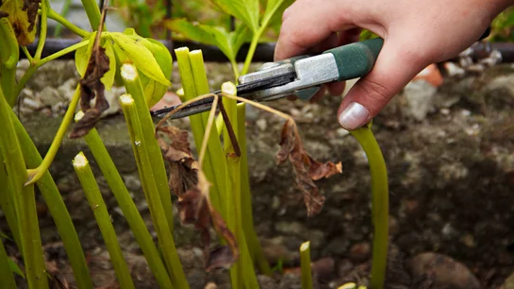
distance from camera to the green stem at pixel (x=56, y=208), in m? 0.557 metres
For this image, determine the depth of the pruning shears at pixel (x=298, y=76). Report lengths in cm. 56.1 centimetres
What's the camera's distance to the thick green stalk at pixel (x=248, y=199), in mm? 625 millimetres
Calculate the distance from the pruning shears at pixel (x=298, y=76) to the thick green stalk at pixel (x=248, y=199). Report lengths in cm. 10.1 centimetres
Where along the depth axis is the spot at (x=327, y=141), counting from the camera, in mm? 751 millimetres
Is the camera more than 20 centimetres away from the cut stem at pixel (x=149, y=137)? yes
